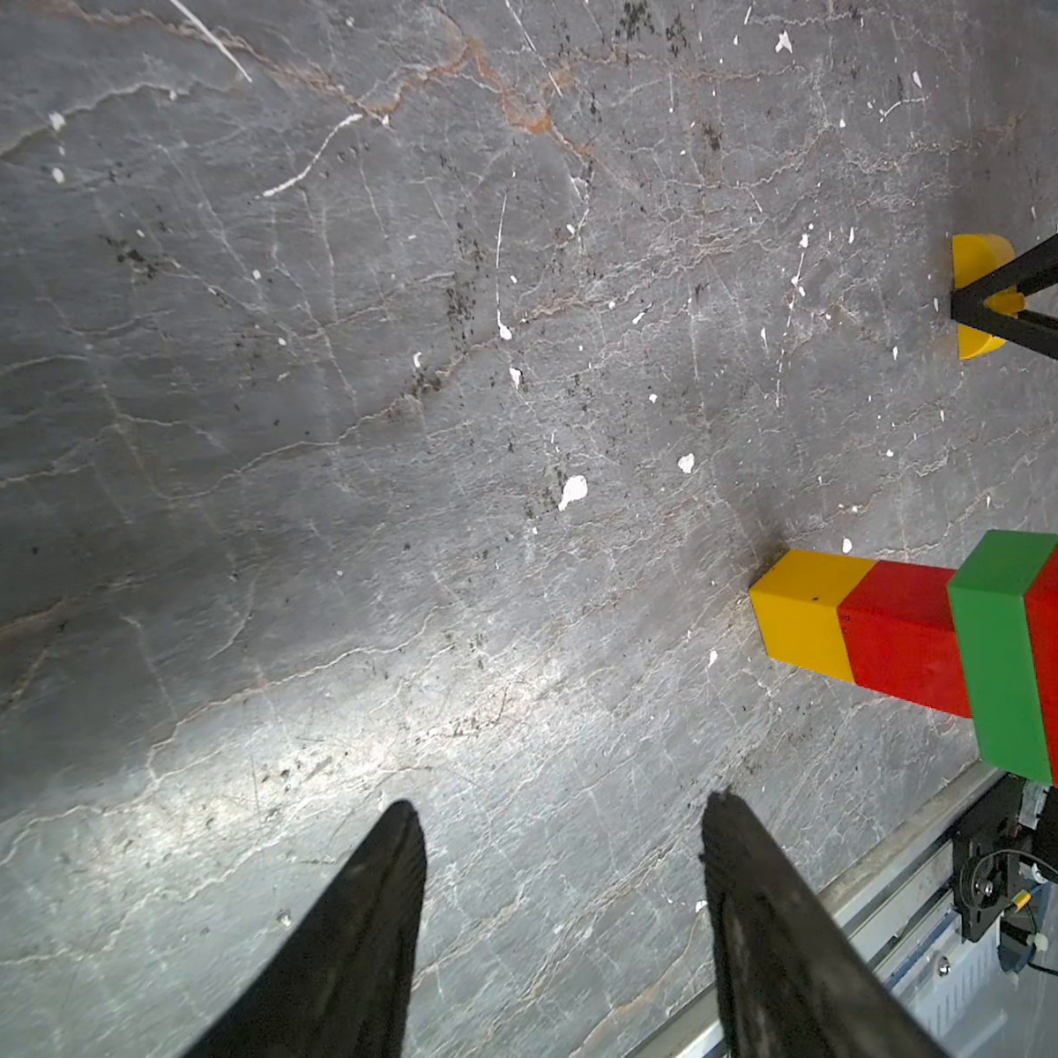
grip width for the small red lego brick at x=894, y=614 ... 1.4 in
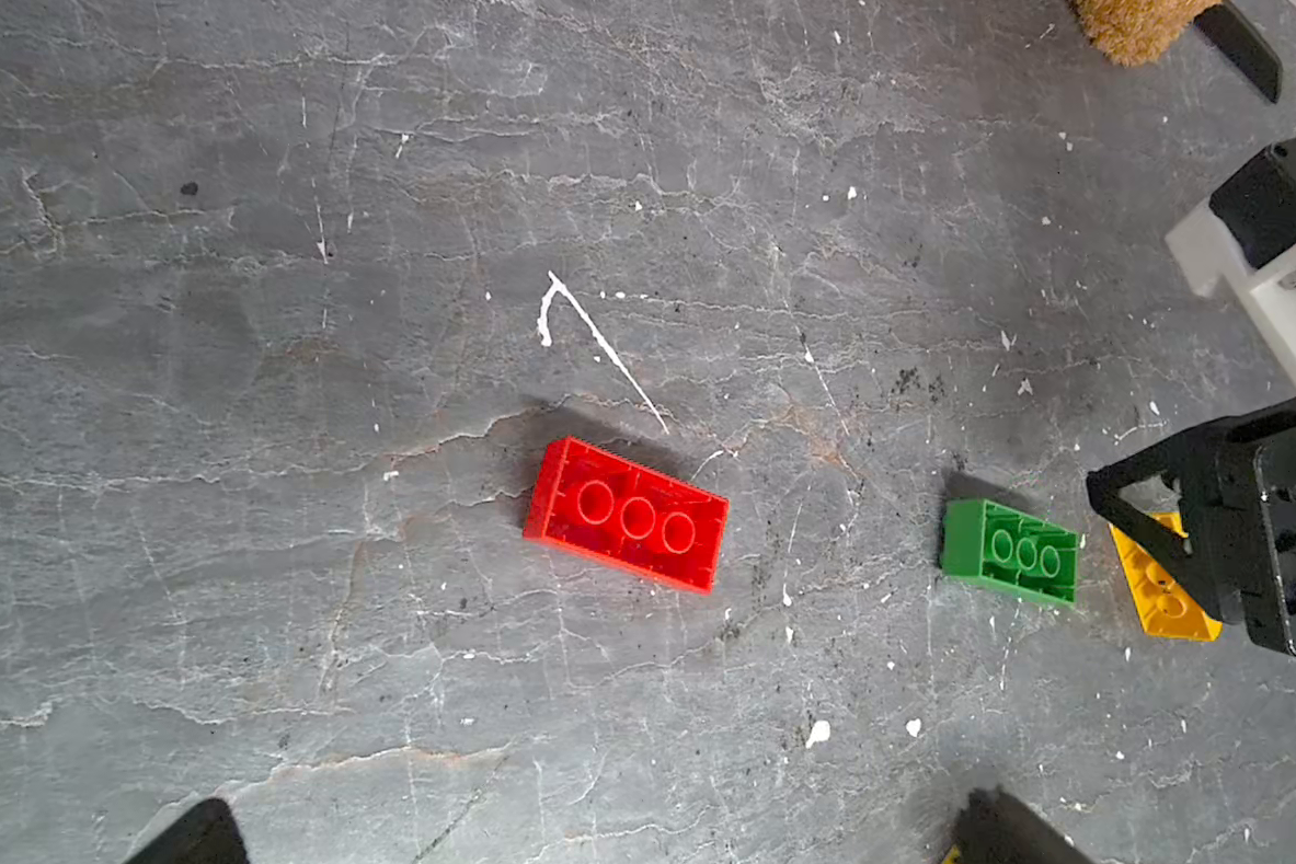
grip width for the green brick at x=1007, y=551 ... 1.3 in
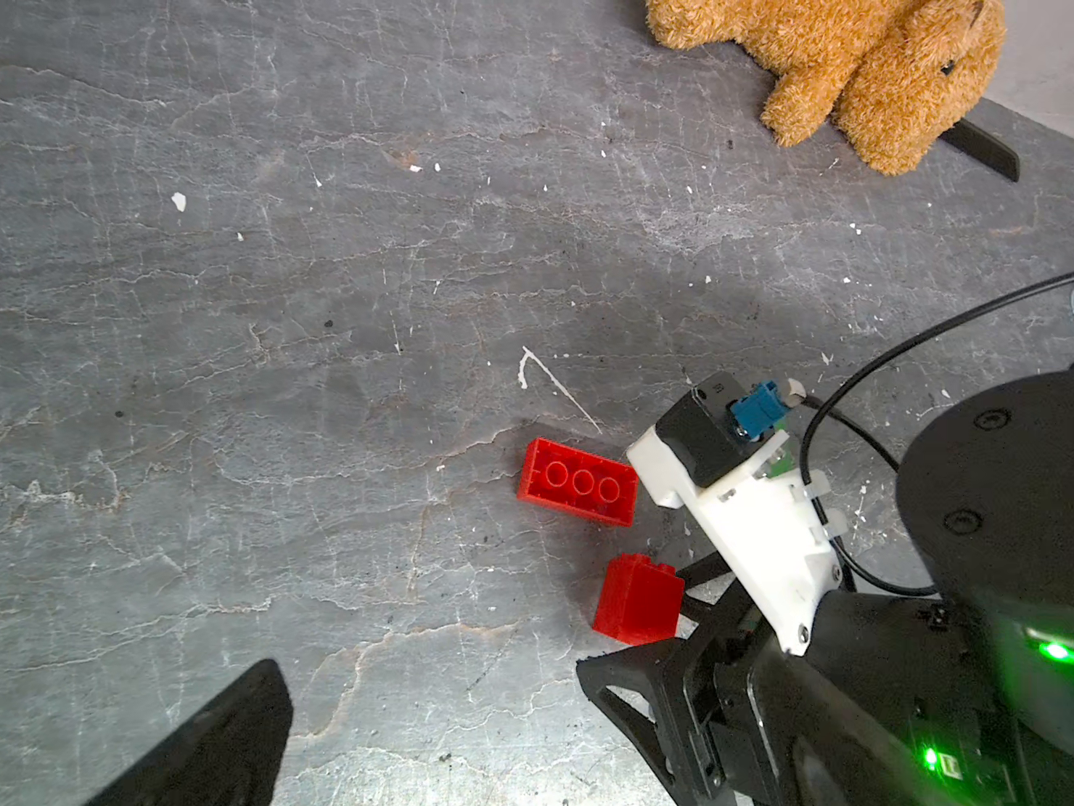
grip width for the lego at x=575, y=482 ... 1.3 in
